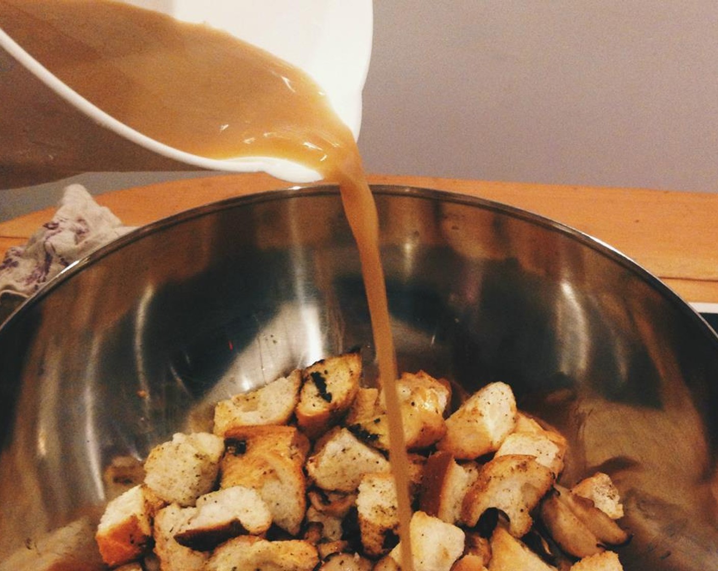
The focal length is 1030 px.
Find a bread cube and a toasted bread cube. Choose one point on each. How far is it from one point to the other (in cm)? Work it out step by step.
Bread cube: at (224, 518), depth ~ 37.8 cm
Toasted bread cube: at (413, 414), depth ~ 40.4 cm
Gap in the image plane ~ 7.9 cm
Depth gap = 40.4 - 37.8 = 2.6 cm
Straight-line distance = sqrt(gap in the image plane**2 + depth gap**2) = sqrt(7.9**2 + 2.6**2) = 8.3 cm
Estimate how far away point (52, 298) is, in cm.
38.9
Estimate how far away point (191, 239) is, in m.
0.432
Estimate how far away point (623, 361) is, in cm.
40.7
